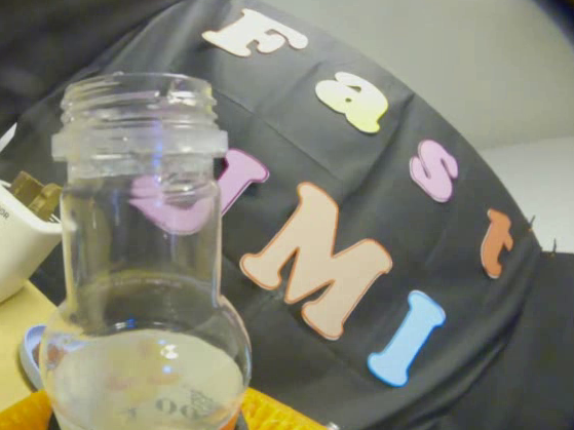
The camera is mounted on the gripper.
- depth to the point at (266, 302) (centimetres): 81
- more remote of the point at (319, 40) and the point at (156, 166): point at (319, 40)
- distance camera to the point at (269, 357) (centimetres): 77
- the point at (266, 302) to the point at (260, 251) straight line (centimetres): 14
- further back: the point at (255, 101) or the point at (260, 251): point at (255, 101)
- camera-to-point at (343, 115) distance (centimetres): 110
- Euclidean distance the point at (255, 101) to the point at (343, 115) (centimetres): 30
